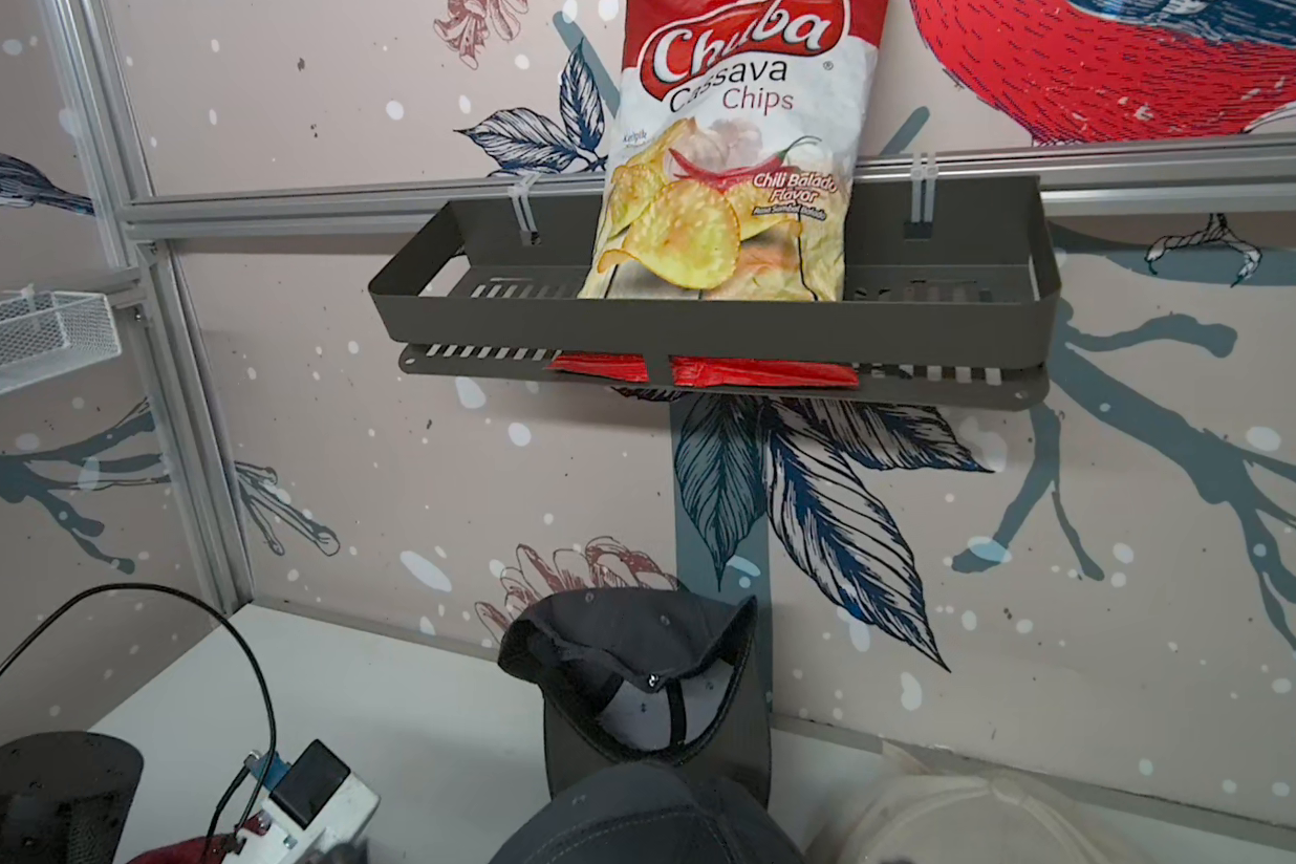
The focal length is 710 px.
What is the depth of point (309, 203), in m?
0.605
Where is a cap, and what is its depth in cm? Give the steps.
Location: (634, 659)
Edge pixels: (540, 688), (764, 698)
Apparent size = sqrt((764 - 540)^2 + (698 - 688)^2) = 224 px
True size ≈ 17.3 cm
Depth = focal length * true size / apparent size = 710 * 17.3 / 224 = 54.8 cm
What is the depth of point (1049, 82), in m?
0.449
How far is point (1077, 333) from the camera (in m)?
0.488
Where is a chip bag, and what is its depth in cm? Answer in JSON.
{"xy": [732, 138], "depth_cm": 41.2}
